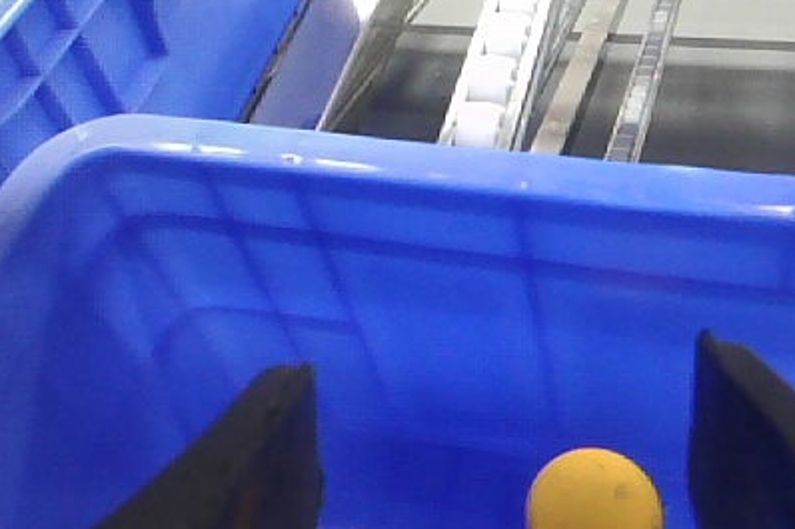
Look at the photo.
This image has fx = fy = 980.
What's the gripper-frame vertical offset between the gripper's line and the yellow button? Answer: 11.4 centimetres down.
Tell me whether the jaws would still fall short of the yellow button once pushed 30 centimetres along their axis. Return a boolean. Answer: False
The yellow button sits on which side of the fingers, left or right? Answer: Right.
